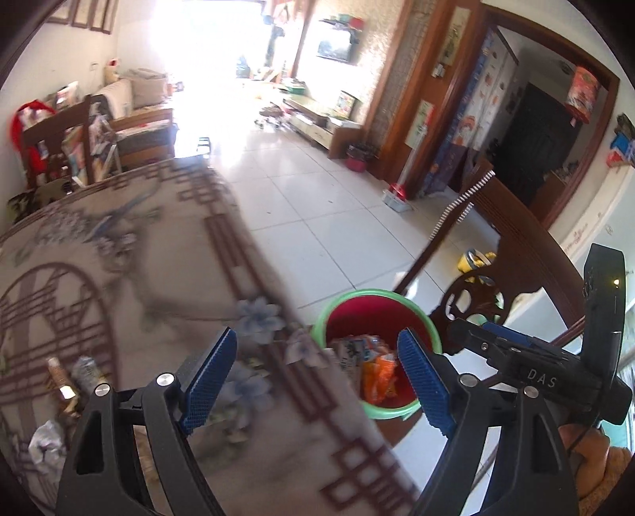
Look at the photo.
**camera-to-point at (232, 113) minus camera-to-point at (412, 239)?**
120 centimetres.

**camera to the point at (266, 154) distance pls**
Maybe 219 centimetres.

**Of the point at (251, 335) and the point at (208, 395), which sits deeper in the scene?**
That would be the point at (251, 335).

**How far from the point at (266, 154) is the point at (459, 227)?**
I get 204 centimetres.

